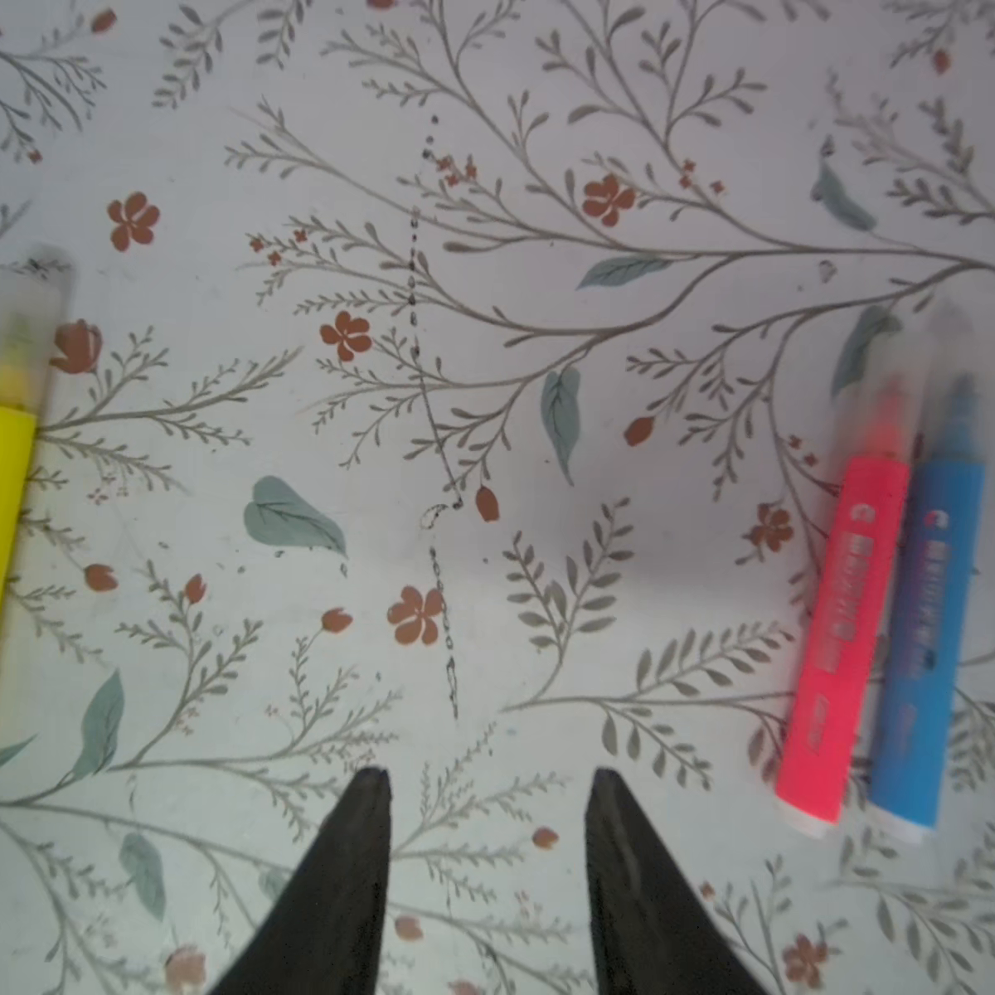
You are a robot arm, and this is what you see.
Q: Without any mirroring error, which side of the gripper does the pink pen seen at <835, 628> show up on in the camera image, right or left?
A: right
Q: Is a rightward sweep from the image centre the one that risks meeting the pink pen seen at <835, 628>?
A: yes
